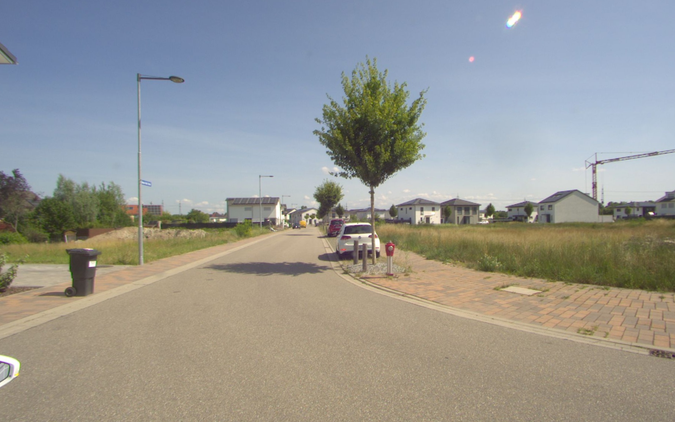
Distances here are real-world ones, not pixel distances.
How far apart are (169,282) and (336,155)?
19.7 ft

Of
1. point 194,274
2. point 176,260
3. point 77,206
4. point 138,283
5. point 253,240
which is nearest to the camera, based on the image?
point 138,283

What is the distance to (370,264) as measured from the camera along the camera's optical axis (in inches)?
482

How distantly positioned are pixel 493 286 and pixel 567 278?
1.83m

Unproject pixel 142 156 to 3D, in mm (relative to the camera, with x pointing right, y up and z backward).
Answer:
(-6878, 1853, -12987)

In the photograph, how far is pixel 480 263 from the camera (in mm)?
10949

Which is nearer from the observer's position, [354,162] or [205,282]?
[205,282]

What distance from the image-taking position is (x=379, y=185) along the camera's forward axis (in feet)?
39.9

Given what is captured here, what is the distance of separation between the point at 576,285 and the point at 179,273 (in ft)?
34.4

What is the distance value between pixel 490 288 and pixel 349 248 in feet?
23.3

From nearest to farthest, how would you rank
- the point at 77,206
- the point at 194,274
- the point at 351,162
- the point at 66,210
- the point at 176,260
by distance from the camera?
the point at 194,274 < the point at 351,162 < the point at 176,260 < the point at 66,210 < the point at 77,206

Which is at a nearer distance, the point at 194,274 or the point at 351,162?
the point at 194,274

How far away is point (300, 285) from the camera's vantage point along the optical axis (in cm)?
919

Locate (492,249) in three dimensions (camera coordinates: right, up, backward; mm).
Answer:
(5637, -1334, -13116)

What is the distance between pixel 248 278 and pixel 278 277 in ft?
2.77

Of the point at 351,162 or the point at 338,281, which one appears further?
the point at 351,162

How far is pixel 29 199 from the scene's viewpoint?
44.5m

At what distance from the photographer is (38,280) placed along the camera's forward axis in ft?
29.7

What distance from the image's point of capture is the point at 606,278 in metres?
8.00

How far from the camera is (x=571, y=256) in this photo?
31.1 feet

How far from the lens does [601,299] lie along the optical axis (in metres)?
6.96

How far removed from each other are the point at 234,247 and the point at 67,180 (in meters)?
59.6

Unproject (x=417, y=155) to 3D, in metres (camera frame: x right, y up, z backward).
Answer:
(2.69, 1.81, -12.31)
